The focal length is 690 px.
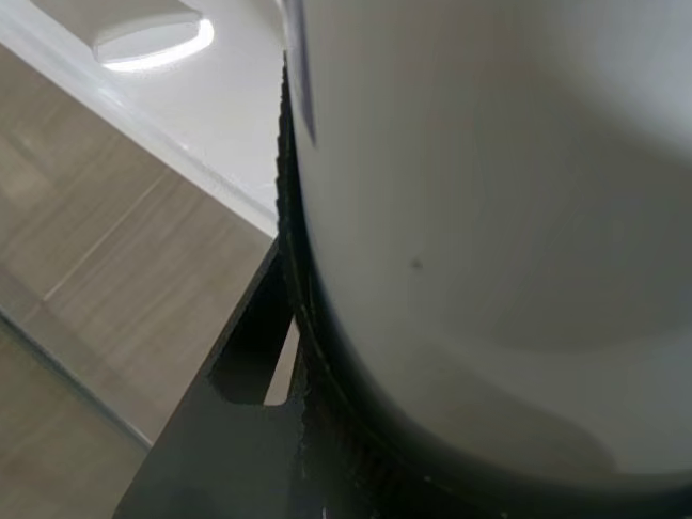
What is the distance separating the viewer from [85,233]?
0.62 metres

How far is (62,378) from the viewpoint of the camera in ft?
2.22

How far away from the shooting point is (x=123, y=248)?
62.5cm

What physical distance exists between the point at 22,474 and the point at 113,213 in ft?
0.97

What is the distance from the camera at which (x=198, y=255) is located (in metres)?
0.62

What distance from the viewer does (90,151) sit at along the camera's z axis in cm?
59.3

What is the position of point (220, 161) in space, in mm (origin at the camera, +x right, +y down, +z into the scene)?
(-47, -38, 271)

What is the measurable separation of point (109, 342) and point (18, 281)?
95mm

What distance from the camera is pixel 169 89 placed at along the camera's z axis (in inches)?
10.22

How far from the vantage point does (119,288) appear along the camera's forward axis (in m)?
0.64

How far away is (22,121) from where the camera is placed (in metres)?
0.59

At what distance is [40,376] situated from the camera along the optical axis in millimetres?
675

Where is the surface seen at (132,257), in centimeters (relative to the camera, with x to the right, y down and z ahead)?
(-18.5, -0.2, 62.8)

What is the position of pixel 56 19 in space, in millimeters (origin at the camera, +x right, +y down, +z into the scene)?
(-102, -86, 253)
